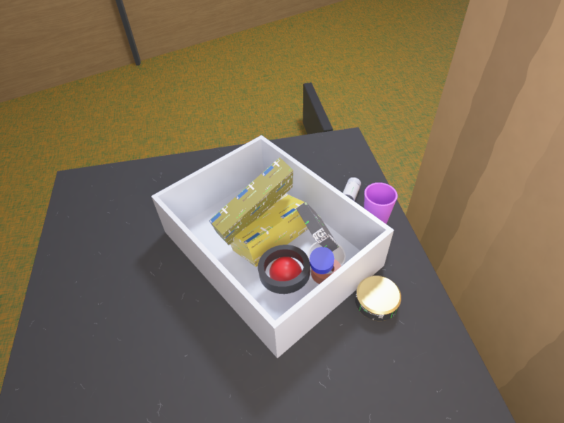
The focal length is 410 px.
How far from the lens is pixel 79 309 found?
82.1 cm

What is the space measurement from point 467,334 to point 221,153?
0.74 metres

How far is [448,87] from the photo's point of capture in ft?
3.73

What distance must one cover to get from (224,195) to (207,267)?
25.5cm

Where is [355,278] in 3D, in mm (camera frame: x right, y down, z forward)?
(142, 129, 788)

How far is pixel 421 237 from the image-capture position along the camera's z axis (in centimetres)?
147.0

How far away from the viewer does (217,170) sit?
3.078ft

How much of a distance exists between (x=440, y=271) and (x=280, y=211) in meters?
0.75

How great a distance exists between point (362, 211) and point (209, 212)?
0.37 m

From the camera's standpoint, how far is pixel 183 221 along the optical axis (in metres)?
0.96

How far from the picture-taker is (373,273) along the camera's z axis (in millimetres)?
851

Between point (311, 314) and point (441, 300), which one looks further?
point (441, 300)

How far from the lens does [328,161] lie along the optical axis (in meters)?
1.09

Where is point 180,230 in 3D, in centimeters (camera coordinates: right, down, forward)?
(-20.3, 3.7, 81.5)

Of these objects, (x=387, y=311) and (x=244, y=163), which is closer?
(x=387, y=311)

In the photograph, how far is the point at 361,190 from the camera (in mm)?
1019

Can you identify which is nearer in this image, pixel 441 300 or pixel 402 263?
pixel 441 300
